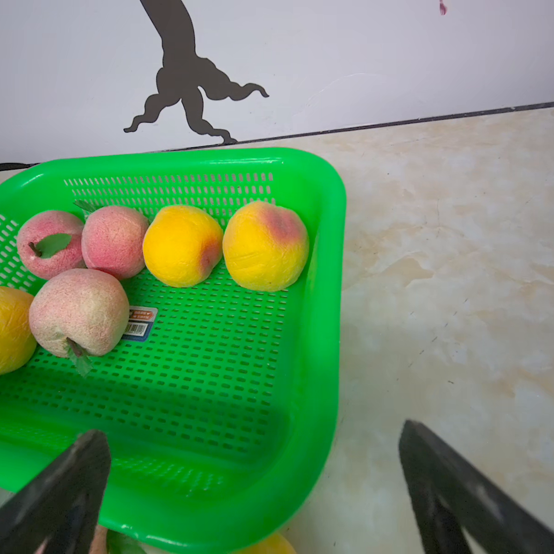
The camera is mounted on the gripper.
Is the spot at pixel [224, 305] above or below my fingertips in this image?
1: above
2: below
1
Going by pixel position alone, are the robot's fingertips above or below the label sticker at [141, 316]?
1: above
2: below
2
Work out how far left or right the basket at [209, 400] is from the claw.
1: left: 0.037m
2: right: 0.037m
1
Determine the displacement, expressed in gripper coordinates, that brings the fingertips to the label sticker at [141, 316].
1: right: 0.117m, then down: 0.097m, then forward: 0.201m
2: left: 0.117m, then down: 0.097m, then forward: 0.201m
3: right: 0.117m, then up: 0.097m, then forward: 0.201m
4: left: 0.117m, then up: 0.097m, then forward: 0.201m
2
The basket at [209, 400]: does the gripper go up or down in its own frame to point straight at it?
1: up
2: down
2
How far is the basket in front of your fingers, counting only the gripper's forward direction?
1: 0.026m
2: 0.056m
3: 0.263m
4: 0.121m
4
